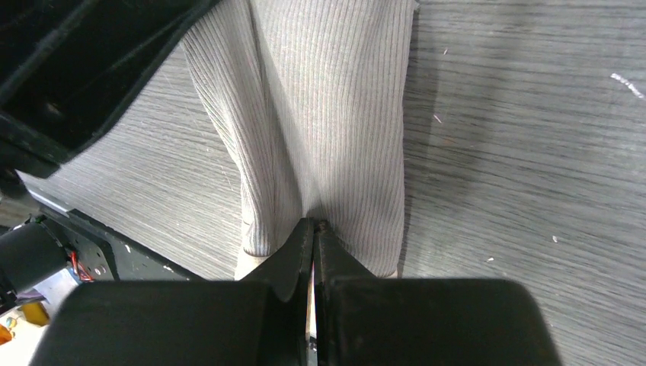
1. Depth estimate for the spot at 47,269, please. Answer in centimetres. Number only.
34.8
2. Figure out whether the spot at 221,270 or the spot at 389,149 is nearer the camera.
spot at 389,149
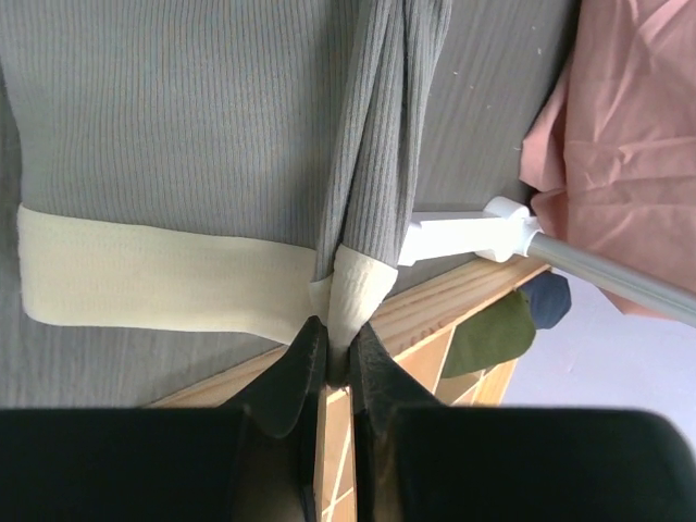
3. Depth estimate for the spot at 221,216, please. Answer in centimetres. Number only.
14.3
4. Figure out whether the spot at 282,385 or the spot at 482,301 is nearer the camera.
spot at 282,385
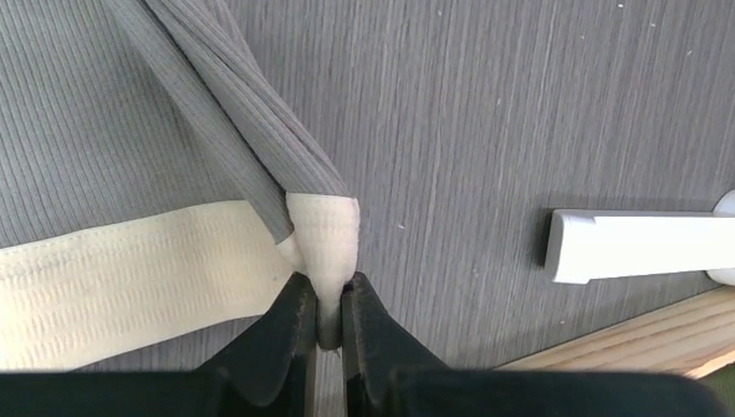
5. Depth estimate for the spot at 25,25, please. Answer in centimetres. Number only.
12.9
6. Figure out whether the spot at 248,233 or the spot at 429,37 is nearer the camera.
spot at 248,233
